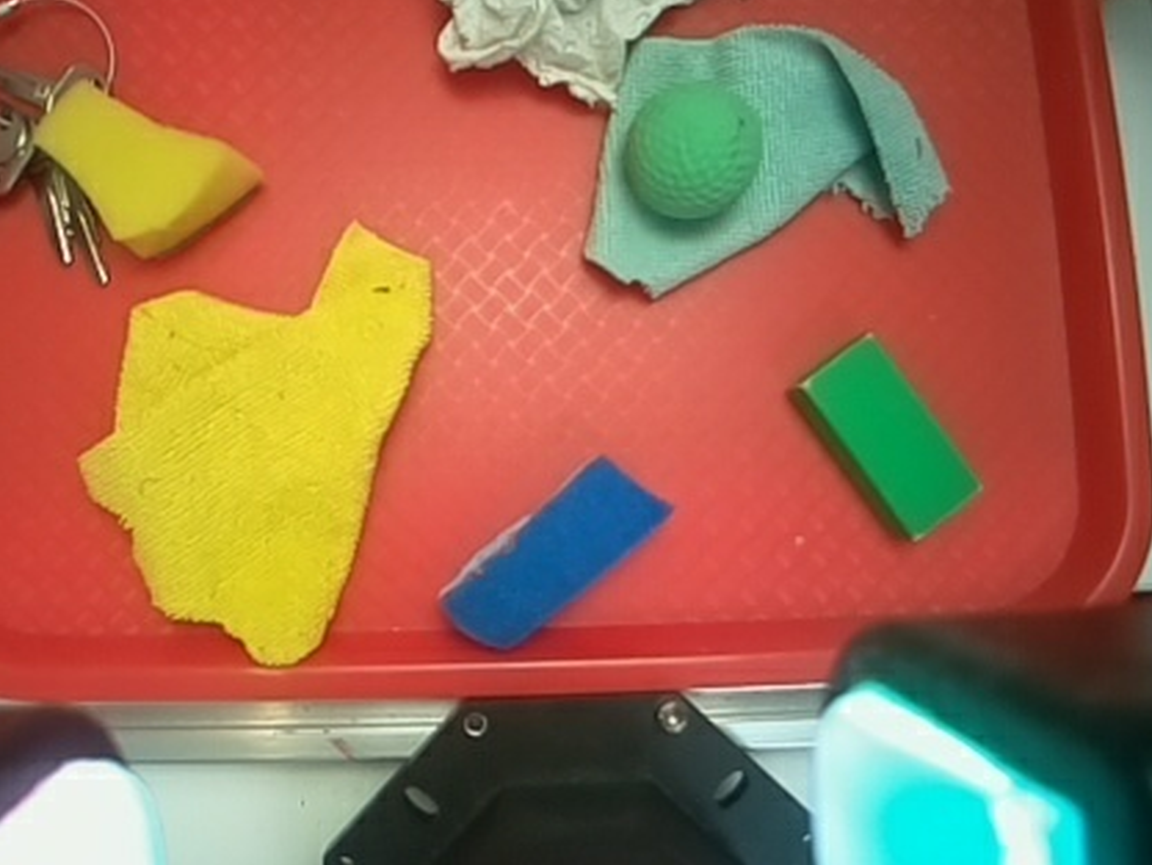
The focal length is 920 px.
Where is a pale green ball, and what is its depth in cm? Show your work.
Pixel: (689, 145)
Edges: (661, 216), (724, 90)
Apparent size = √((724 - 661)² + (216 - 90)²) = 141 px
Real size ≈ 3.9 cm
Depth = focal length · real size / apparent size = 920 · 3.9 / 141 = 25.4 cm
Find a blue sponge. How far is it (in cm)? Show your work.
Pixel: (556, 548)
Edges: (462, 631), (640, 486)
Apparent size = √((640 - 462)² + (631 - 486)²) = 230 px
Real size ≈ 7.0 cm
Depth = focal length · real size / apparent size = 920 · 7.0 / 230 = 28.0 cm
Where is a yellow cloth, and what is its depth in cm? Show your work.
Pixel: (258, 426)
Edges: (120, 377), (377, 469)
Apparent size = √((377 - 120)² + (469 - 377)²) = 273 px
Real size ≈ 8.9 cm
Depth = focal length · real size / apparent size = 920 · 8.9 / 273 = 30.0 cm
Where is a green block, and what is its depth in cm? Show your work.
Pixel: (885, 438)
Edges: (828, 359), (945, 520)
Apparent size = √((945 - 828)² + (520 - 359)²) = 199 px
Real size ≈ 6.2 cm
Depth = focal length · real size / apparent size = 920 · 6.2 / 199 = 28.7 cm
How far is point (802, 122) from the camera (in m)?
0.284
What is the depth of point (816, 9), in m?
0.303
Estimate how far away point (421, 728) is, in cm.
28.6
